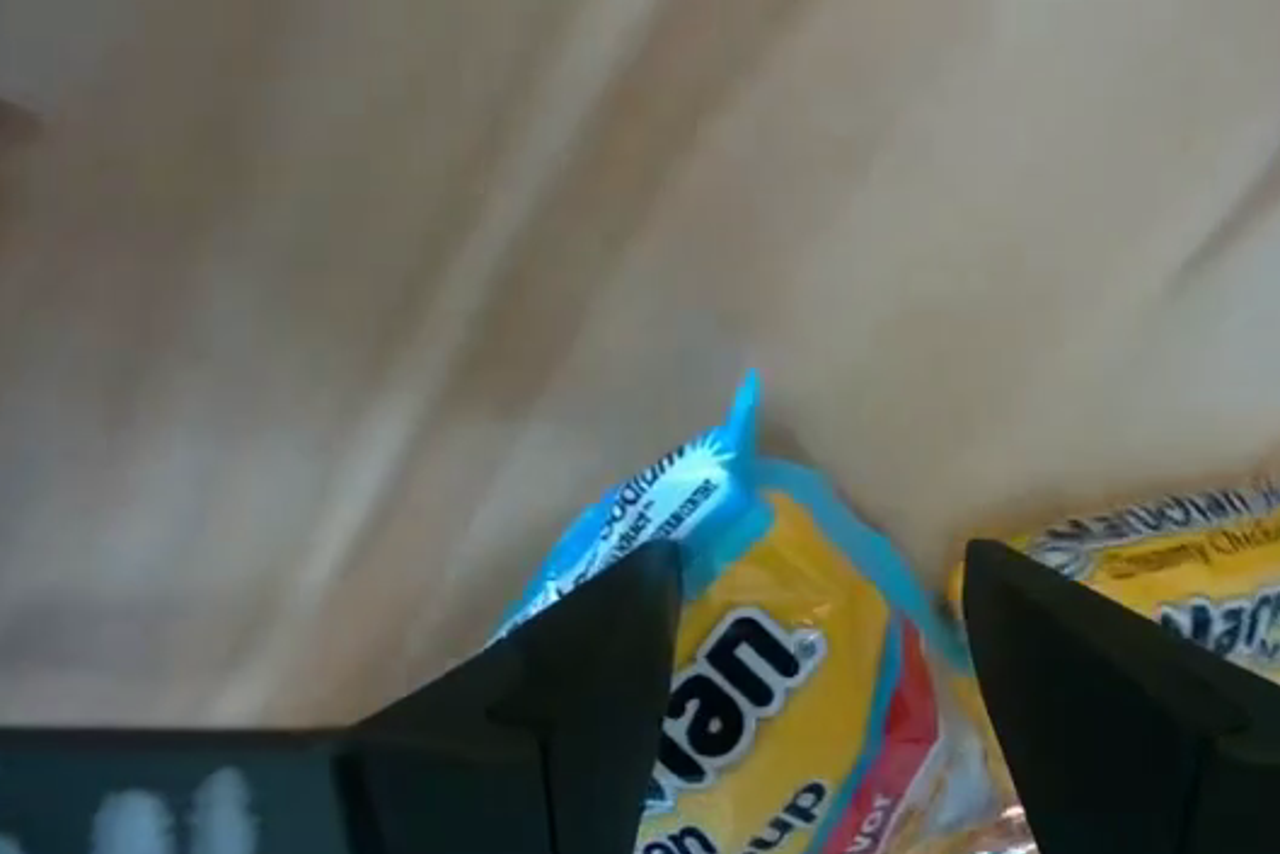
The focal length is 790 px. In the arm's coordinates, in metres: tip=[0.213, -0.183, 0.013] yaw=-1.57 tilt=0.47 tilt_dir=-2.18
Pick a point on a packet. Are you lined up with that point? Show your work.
Packet: pixel (811, 748)
Where the gripper would land: (832, 578)
Offset right in the image ~ -0.007 m
Offset up in the image ~ -0.021 m
Image right, in the arm's axes = (cos(yaw), sin(yaw)) = (cos(-1.57), sin(-1.57)) = (0.001, -1.000)
Image up, in the arm's axes = (-sin(yaw), cos(yaw)) = (1.000, 0.001)
Move = offset right * image right + offset up * image up = -0.007 * (0.001, -1.000) + (-0.021) * (1.000, 0.001) = (-0.021, 0.007) m
Target = tip + move = (0.213, -0.183) + (-0.021, 0.007) = (0.192, -0.176) m
Distance to move = sqrt((-0.021)**2 + 0.007**2) = 0.022 m
Lined up (within 0.02 m)? 0.022 >= 0.02, so no
